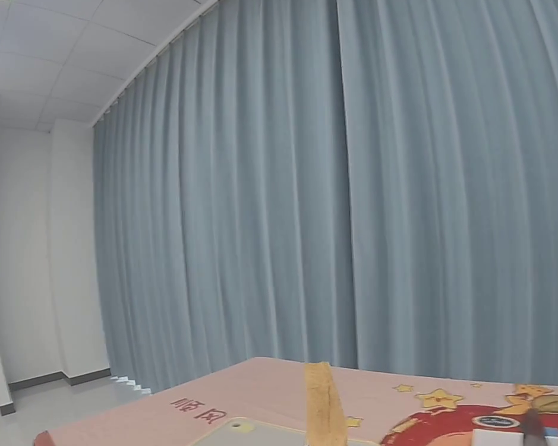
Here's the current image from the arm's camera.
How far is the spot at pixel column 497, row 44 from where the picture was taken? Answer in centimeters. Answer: The spot at pixel column 497, row 44 is at a depth of 88.0 centimeters.
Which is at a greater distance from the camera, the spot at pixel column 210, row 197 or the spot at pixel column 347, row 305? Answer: For the spot at pixel column 210, row 197 versus the spot at pixel column 347, row 305, the deeper object is the spot at pixel column 210, row 197.
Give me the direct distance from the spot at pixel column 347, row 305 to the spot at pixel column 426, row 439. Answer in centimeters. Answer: The real-world distance between the spot at pixel column 347, row 305 and the spot at pixel column 426, row 439 is approximately 86.4 centimeters.
